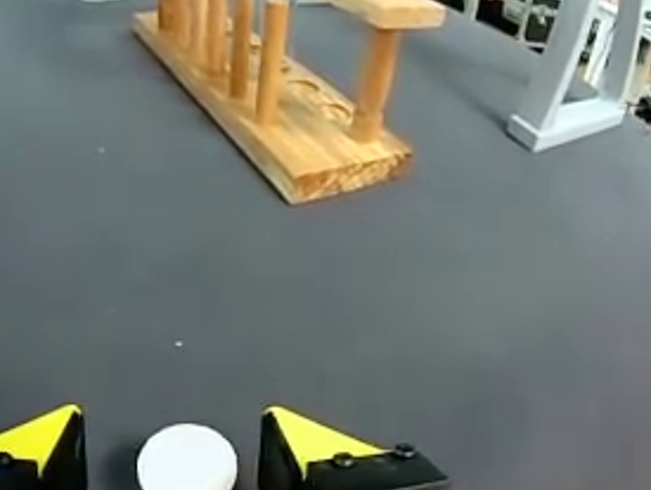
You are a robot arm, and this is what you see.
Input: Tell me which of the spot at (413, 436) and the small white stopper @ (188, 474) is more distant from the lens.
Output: the spot at (413, 436)
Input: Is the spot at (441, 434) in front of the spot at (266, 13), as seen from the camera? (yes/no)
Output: yes
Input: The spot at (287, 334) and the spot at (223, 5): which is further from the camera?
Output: the spot at (223, 5)
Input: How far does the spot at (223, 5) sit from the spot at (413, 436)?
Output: 23 cm
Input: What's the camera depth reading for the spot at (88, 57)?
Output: 30 cm
